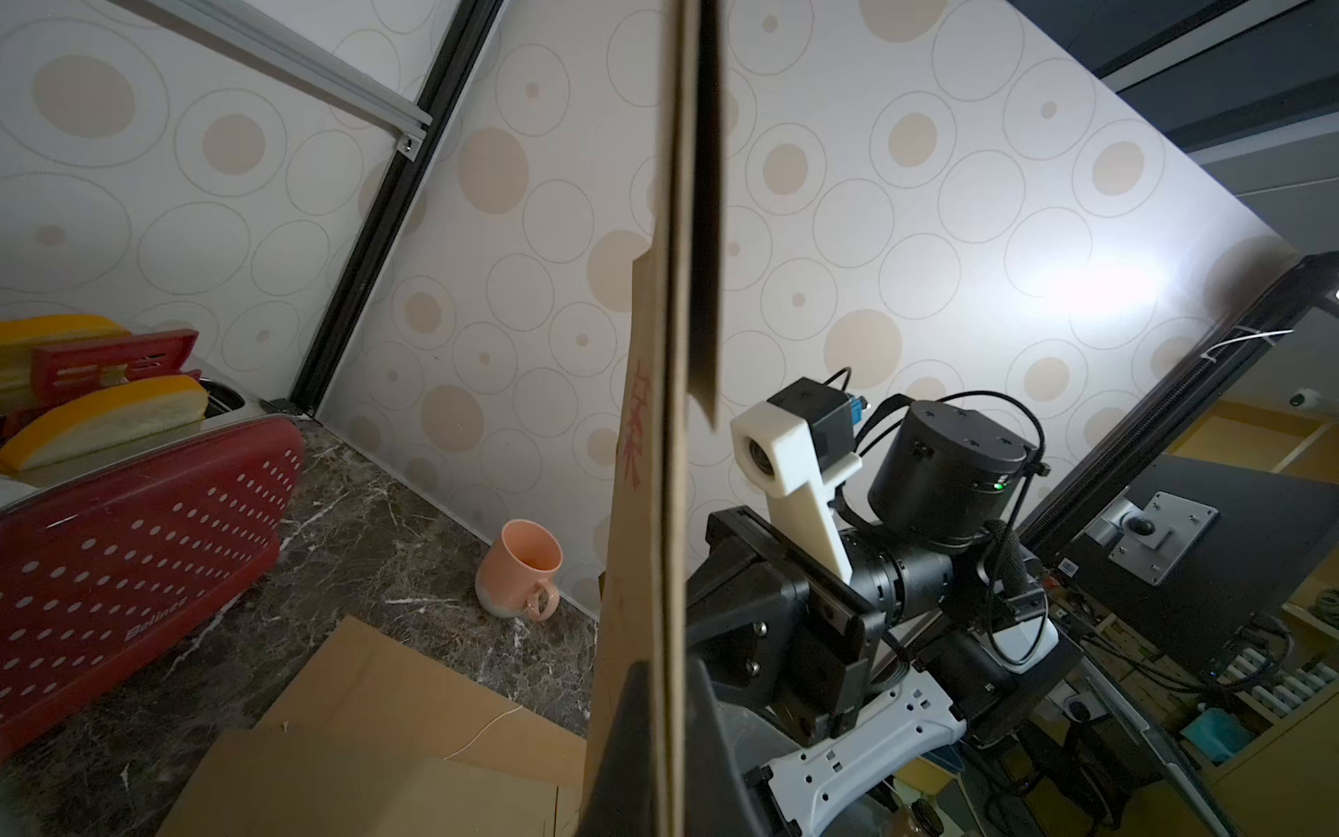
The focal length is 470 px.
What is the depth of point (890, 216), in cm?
62.6
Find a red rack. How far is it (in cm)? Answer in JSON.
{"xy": [144, 521], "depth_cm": 29.9}
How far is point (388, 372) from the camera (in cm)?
74.8
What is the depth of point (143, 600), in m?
0.34
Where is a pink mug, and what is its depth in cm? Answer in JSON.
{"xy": [522, 572], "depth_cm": 58.5}
